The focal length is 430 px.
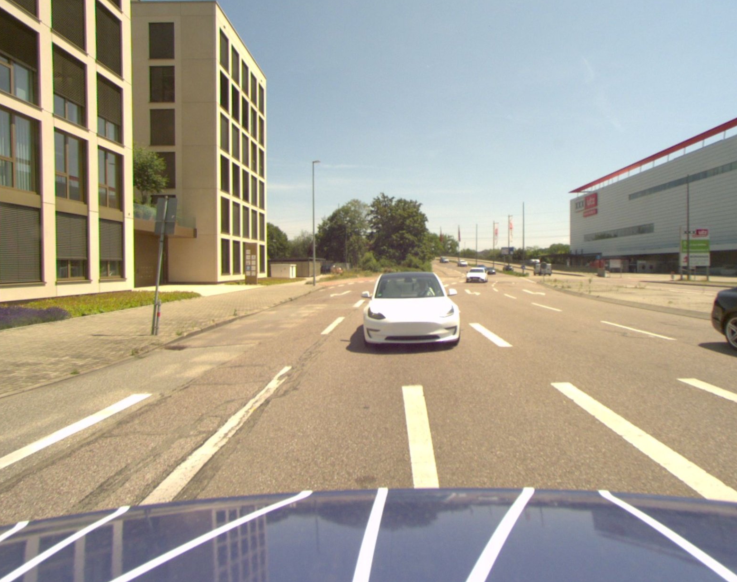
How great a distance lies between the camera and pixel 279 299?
23.2m

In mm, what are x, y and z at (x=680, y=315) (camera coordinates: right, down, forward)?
(9200, 702, 12356)

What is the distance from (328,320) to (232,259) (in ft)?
88.6

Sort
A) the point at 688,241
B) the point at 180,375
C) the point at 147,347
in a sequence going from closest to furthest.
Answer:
the point at 180,375 → the point at 147,347 → the point at 688,241

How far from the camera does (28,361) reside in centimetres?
889

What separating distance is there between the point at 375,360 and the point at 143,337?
6.72 m

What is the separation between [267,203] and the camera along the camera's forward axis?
49.3 meters

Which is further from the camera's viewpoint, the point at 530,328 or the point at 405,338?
the point at 530,328

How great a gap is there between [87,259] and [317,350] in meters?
16.6

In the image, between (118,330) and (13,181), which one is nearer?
(118,330)

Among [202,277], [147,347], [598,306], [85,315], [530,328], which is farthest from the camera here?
[202,277]

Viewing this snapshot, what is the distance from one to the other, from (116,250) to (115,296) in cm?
359

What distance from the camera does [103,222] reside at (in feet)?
71.1

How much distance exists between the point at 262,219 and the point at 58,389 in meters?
42.3

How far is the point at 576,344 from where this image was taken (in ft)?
28.4

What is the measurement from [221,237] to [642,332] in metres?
32.4

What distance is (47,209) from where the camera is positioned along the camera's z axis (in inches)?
705

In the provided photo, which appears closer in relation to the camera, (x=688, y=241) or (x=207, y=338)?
(x=207, y=338)

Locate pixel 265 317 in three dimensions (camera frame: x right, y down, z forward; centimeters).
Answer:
(-368, 95, 1586)

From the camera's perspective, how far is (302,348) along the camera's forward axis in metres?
9.45

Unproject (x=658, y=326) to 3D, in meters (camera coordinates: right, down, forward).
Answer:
(7.48, 0.89, 10.87)

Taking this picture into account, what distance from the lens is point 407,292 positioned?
11253 mm

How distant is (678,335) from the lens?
9.52 m
